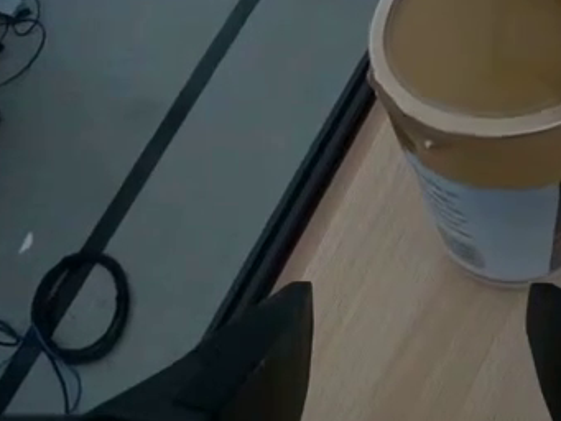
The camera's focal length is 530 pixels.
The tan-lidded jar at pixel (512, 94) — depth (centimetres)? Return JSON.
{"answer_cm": 11.5}
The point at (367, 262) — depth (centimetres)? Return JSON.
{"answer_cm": 21.0}
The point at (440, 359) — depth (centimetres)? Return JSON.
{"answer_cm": 18.3}
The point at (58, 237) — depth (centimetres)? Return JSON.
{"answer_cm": 163.0}
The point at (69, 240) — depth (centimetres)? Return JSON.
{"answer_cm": 160.6}
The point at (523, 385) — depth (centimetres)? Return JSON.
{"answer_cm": 16.8}
